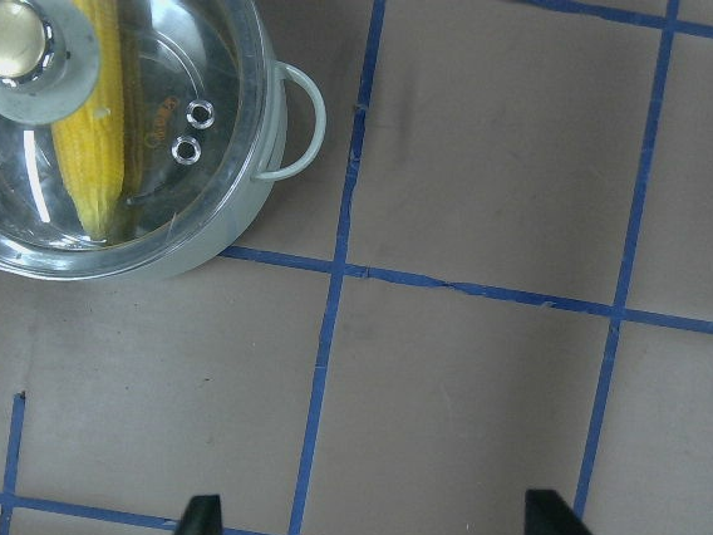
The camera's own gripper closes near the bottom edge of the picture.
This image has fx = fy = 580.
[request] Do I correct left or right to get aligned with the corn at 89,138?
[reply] left
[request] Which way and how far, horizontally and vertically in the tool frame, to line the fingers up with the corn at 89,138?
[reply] left by 16.9 centimeters, up by 14.4 centimeters
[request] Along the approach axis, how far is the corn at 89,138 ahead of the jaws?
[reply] 23.5 centimeters
